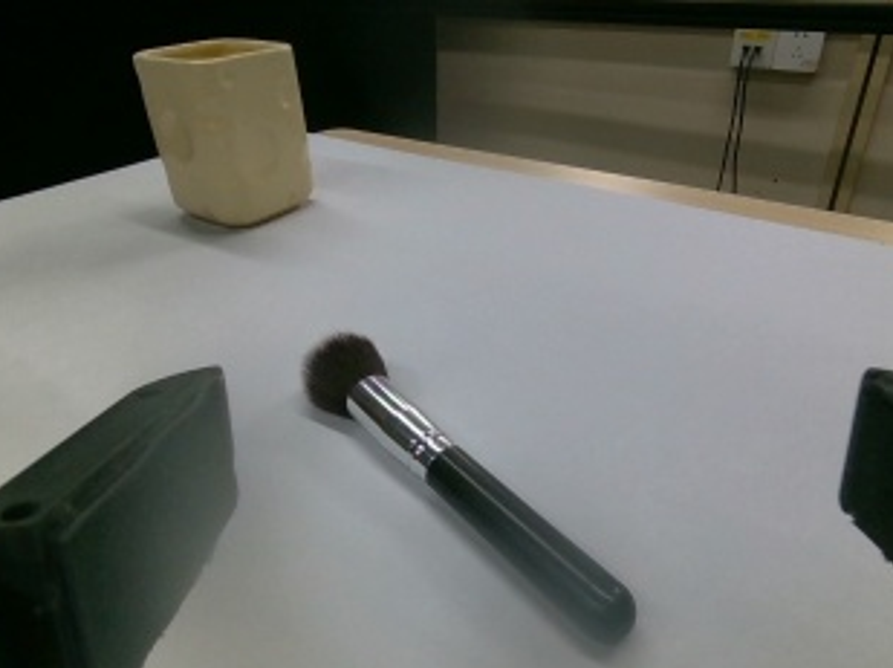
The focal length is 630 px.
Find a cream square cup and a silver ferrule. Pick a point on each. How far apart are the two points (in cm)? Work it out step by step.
Cream square cup: pixel (221, 91), depth ≈ 38.2 cm
Silver ferrule: pixel (388, 414), depth ≈ 23.0 cm
Offset in the image plane ≈ 22.0 cm
Depth offset = 38.2 − 23.0 = 15.2 cm
Distance = √(offset in the image plane² + depth offset²) = √(22.0² + 15.2²) = 26.7 cm
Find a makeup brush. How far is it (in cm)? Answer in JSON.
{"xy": [351, 391], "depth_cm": 24.3}
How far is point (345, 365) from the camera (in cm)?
24.8
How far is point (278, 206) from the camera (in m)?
0.442
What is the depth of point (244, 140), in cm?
40.4
